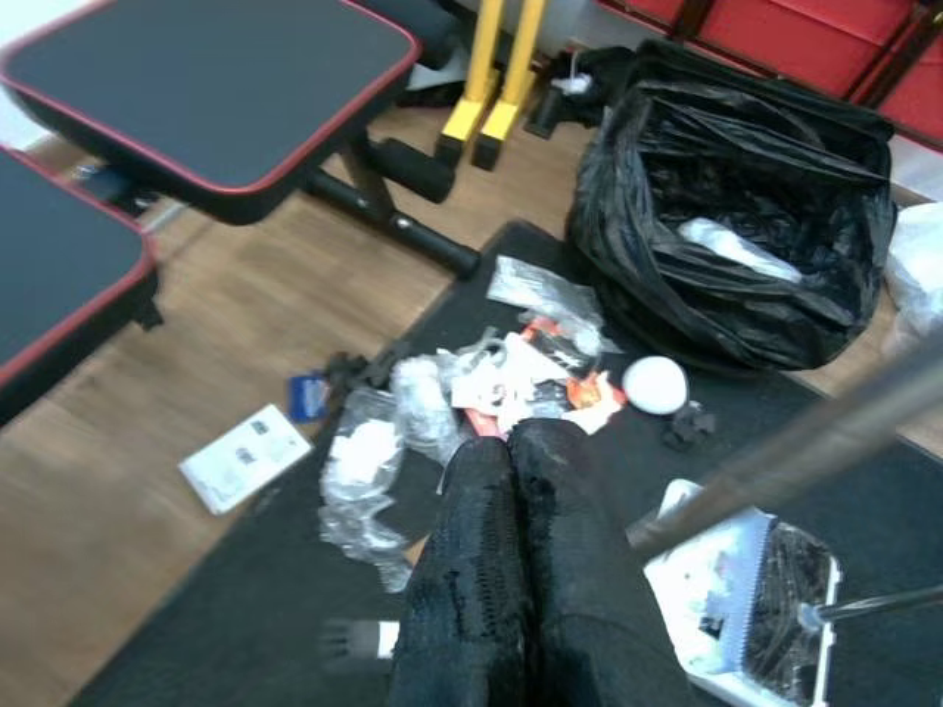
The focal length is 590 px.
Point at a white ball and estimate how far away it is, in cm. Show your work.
Pixel: (654, 385)
Endpoints: (622, 385), (688, 385)
Span in the image = 688 - 622 = 66 px
True span: about 10.3 cm
Distance from the camera = focal length * true span / span in the image = 590 * 10.3 / 66 = 92.1 cm
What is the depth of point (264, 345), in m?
0.910
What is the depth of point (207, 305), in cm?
92.9
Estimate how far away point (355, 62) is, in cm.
57.8
